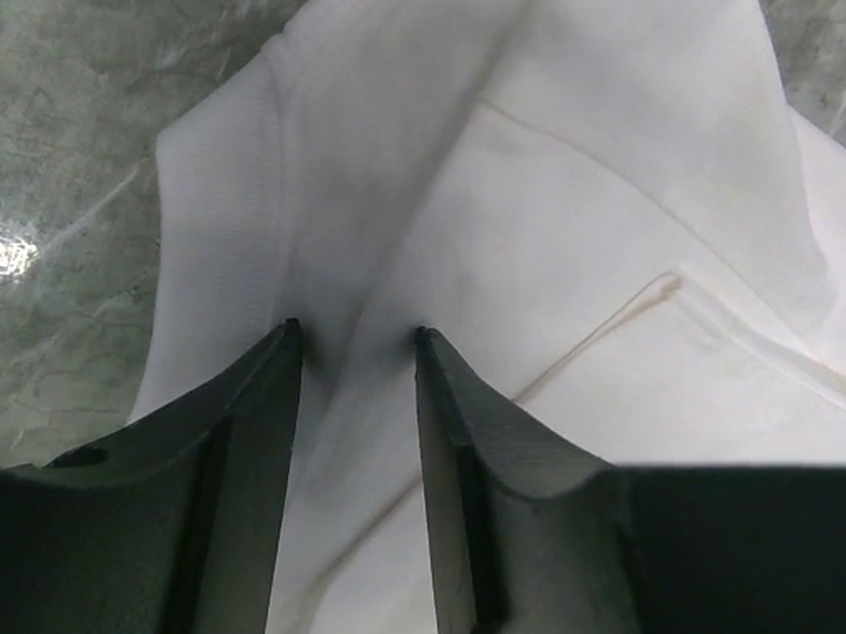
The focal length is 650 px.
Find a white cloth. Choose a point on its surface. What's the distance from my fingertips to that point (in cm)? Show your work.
Where the fingertips would meet: at (355, 339), depth ≈ 14.9 cm
White cloth: at (522, 141), depth ≈ 14.7 cm
Forward = object depth − fingertip depth = 14.7 − 14.9 = -0.2 cm
Right of the fingertips ≈ 3.8 cm
Down from the fingertips ≈ -4.5 cm
Straight-line distance = √(forward² + right² + down²) = √((-0.2)² + 3.8² + (-4.5)²) = 5.9 cm
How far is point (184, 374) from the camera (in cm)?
14.4
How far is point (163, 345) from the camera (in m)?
0.142
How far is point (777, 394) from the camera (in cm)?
19.5
